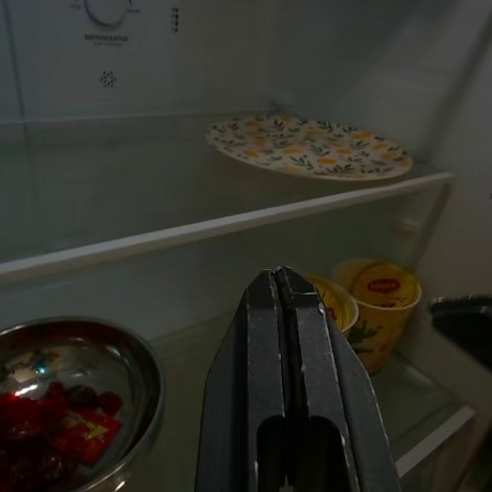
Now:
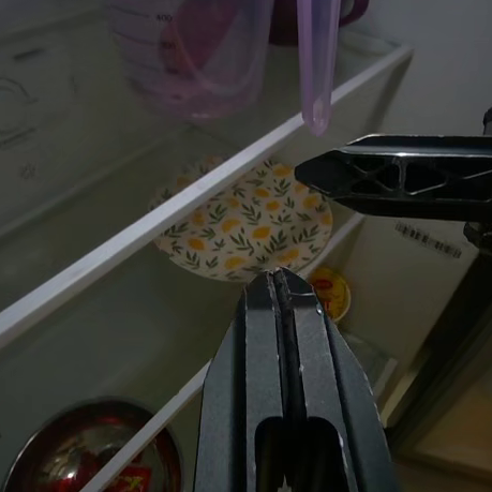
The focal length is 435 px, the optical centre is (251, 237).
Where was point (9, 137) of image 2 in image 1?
[102, 33]
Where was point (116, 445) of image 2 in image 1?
[92, 381]
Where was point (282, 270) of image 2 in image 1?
on the gripper
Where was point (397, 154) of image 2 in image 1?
moved
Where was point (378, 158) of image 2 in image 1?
moved
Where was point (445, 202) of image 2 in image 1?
moved
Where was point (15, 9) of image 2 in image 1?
out of view
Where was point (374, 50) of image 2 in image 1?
out of view
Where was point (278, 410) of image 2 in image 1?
on the gripper
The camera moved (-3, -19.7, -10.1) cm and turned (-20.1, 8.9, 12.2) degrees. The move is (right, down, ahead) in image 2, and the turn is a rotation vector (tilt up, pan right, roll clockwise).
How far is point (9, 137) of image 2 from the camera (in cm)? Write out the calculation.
Same point in image 1: (102, 33)
Lens distortion: small
With the camera's turn undone = (102, 33) rotated by (20.1, -8.9, -12.2) degrees = (-112, -169)
Disparity in y = -169 − 137 = -306 px
Pixels from centre = -169 − 237 = -406 px
Depth = (focal length × move down − pixels from centre × move ahead) / disparity = (435 × (-19.7) − (-406) × (-10.1)) / (-306) = (-8569.5 − 4100.6) / (-306) = -12670.1 / (-306) = 41.4 cm
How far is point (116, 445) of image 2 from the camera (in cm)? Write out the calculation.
Same point in image 1: (92, 381)
Lens distortion: small
With the camera's turn undone = (92, 381) rotated by (20.1, -8.9, -12.2) degrees = (43, 265)
Disparity in y = 265 − 445 = -180 px
Pixels from centre = 265 − 237 = 28 px
Depth = (focal length × move down − pixels from centre × move ahead) / disparity = (435 × (-19.7) − 28 × (-10.1)) / (-180) = (-8569.5 − (-282.8)) / (-180) = -8286.7 / (-180) = 46.0 cm
